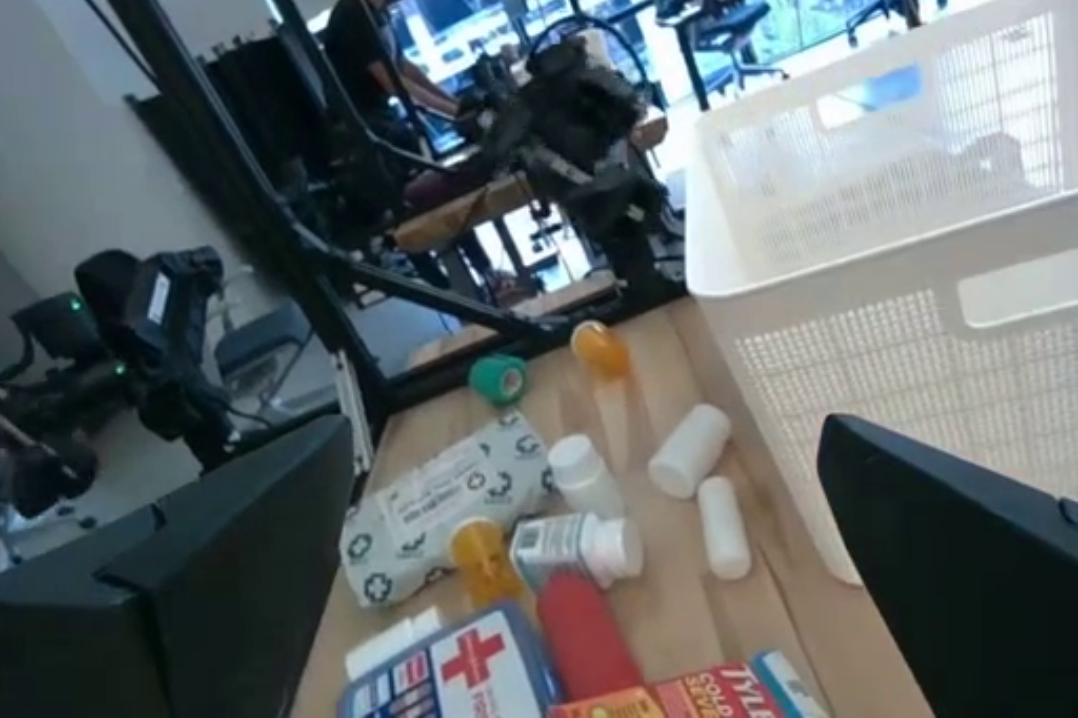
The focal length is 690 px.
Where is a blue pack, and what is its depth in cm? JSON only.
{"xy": [474, 672], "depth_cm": 38.9}
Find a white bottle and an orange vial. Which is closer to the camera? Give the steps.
White bottle: pixel (577, 542), depth ≈ 45.6 cm
Orange vial: pixel (596, 346), depth ≈ 71.2 cm
Depths: 45.6 < 71.2
Closer: white bottle
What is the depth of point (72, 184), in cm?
346.1
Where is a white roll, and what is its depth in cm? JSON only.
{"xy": [723, 521], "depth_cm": 45.3}
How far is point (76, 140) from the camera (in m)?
3.396
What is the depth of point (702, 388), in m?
0.633
